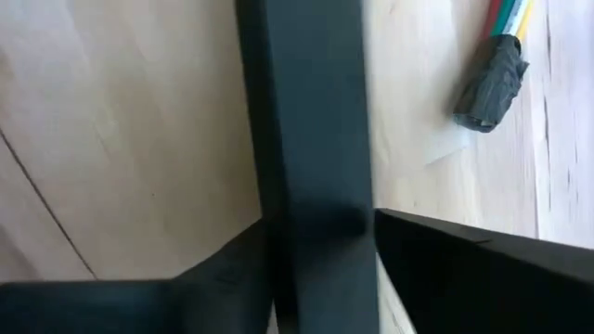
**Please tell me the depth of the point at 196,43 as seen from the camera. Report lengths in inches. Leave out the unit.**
3.8

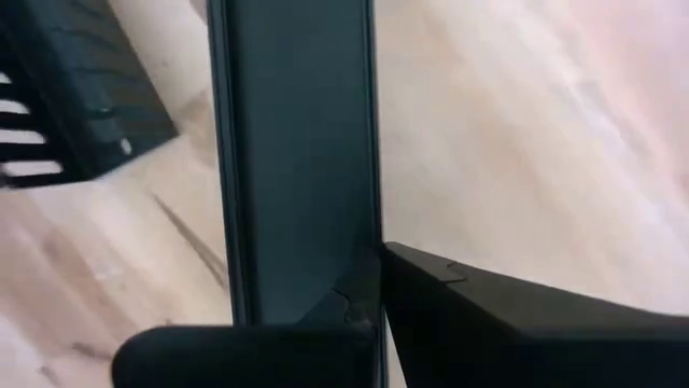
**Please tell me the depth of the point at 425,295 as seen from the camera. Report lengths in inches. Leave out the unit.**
2.7

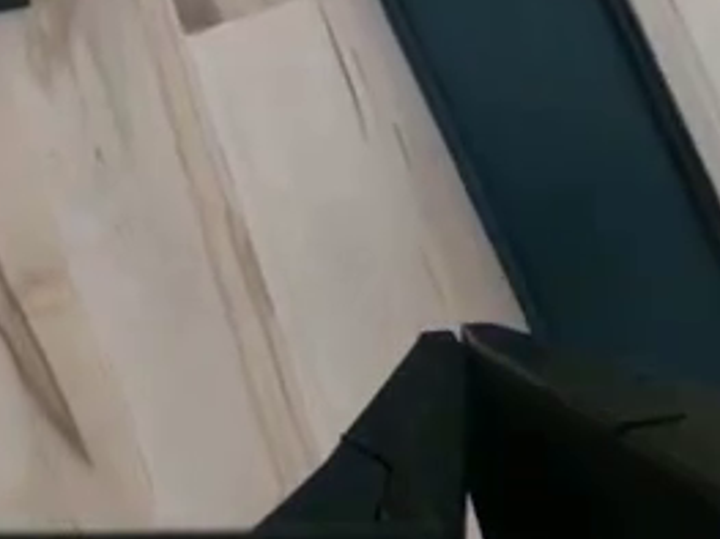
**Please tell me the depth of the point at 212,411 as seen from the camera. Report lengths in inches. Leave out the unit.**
8.8

